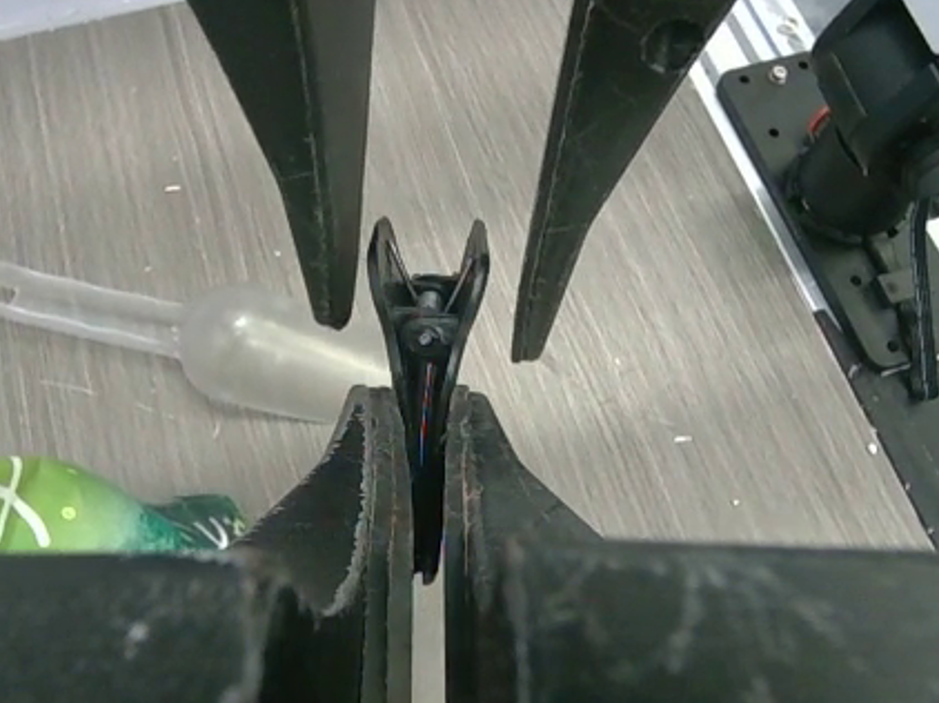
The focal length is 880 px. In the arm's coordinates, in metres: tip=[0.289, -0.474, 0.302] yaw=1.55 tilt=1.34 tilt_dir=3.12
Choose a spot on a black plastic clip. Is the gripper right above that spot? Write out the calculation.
Black plastic clip: pixel (428, 310)
Where the gripper would land: (436, 616)
Offset right in the image ≈ 0.001 m
Offset up in the image ≈ 0.022 m
Image right, in the arm's axes = (cos(yaw), sin(yaw)) = (cos(1.55), sin(1.55)) = (0.021, 1.000)
Image up, in the arm's axes = (-sin(yaw), cos(yaw)) = (-1.000, 0.021)
Move = offset right × image right + offset up × image up = 0.001 × (0.021, 1.000) + 0.022 × (-1.000, 0.021) = (-0.022, 0.001) m
Target = tip + move = (0.289, -0.474) + (-0.022, 0.001) = (0.267, -0.473) m
Distance to move = √((-0.022)² + 0.001²) = 0.022 m
Lined up (within 0.02 m)? 0.022 ≥ 0.02, so no
